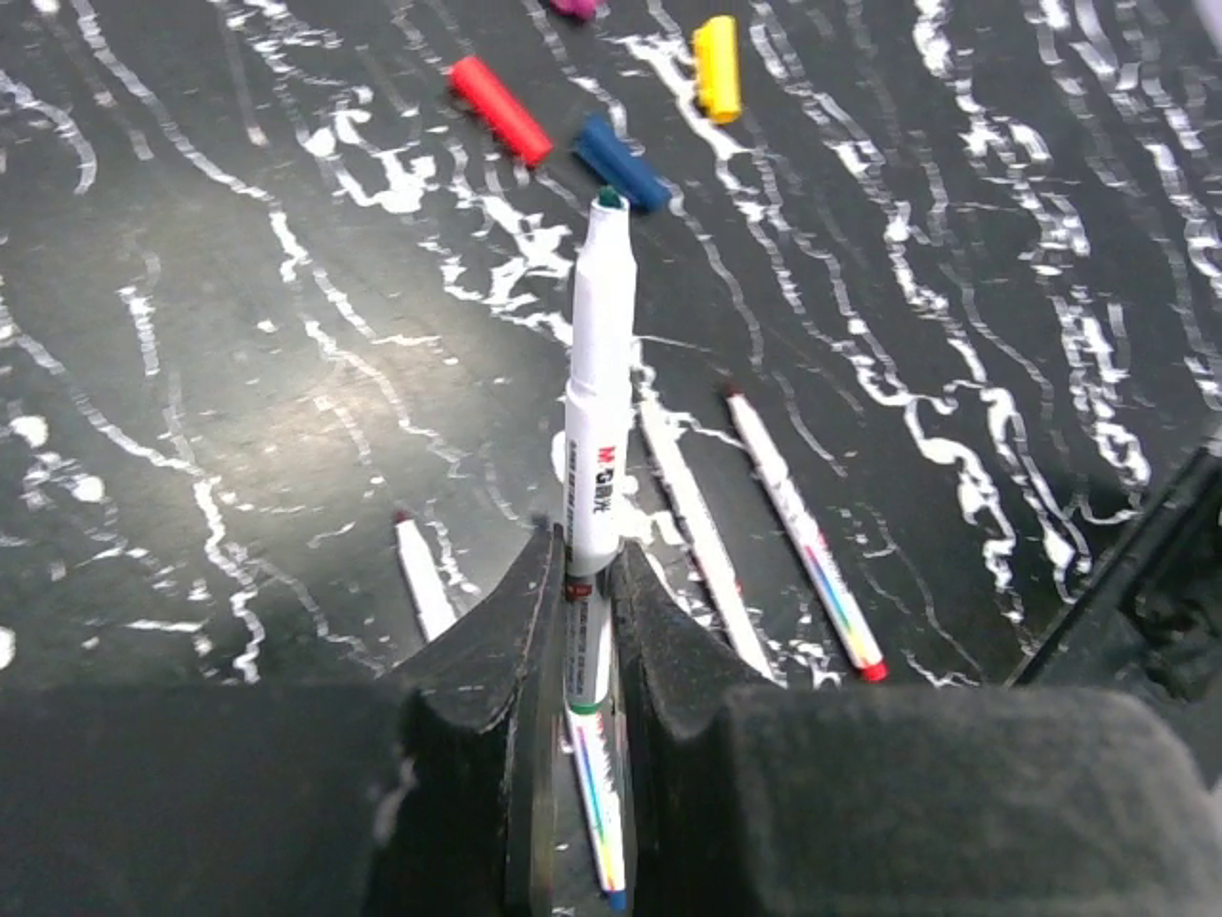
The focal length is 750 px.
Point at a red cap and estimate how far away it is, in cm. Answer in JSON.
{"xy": [472, 81], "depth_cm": 26.0}
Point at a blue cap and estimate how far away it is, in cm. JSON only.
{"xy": [596, 148], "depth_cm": 27.8}
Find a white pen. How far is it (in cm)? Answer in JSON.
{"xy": [846, 616], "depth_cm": 29.8}
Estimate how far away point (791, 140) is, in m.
0.327
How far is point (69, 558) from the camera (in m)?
0.206
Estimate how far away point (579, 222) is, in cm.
28.1
